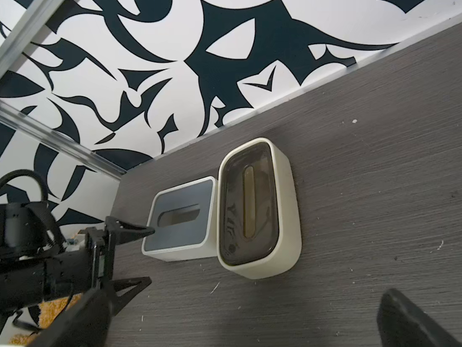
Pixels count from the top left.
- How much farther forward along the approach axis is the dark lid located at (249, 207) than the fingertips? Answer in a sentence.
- The remaining forward travel before the fingers are even with the dark lid located at (249, 207) is 289 millimetres.
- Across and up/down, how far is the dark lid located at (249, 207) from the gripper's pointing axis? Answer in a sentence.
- The sideways and vertical offset from the gripper's axis to the dark lid located at (249, 207) is 1 millimetre to the right and 196 millimetres down.
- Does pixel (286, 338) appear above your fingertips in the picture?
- No.
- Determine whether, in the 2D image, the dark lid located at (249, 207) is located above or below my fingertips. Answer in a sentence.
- In the 2D image, the dark lid located at (249, 207) is above the fingertips.
